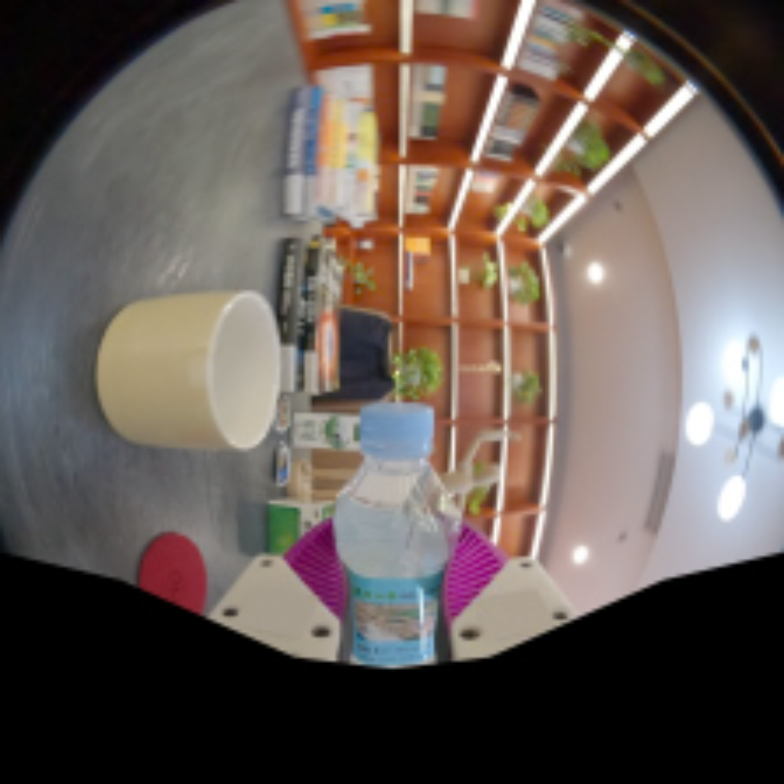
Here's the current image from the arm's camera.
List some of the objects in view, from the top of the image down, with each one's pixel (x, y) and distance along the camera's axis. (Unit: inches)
- green potted plant: [537, 211]; 74.3 in
- book: [313, 271]; 15.9 in
- green potted plant: [362, 274]; 92.9 in
- green potted plant: [488, 278]; 92.2 in
- green potted plant: [523, 281]; 91.2 in
- book: [330, 285]; 18.9 in
- wooden bookshelf: [460, 288]; 97.8 in
- book: [288, 302]; 14.7 in
- green potted plant: [418, 372]; 90.4 in
- green potted plant: [526, 386]; 92.8 in
- green potted plant: [474, 498]; 90.7 in
- red round coaster: [173, 568]; 5.6 in

